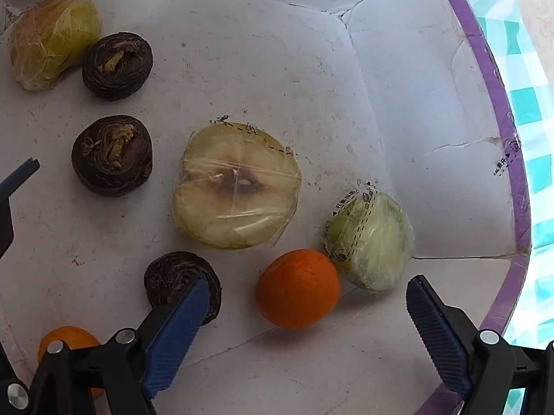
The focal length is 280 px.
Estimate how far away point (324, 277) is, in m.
0.14
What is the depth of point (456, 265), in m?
0.19
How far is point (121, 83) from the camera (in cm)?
10.6
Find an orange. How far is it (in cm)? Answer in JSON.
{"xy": [297, 289], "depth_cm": 13.3}
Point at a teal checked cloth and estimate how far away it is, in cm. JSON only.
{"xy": [531, 111], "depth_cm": 31.9}
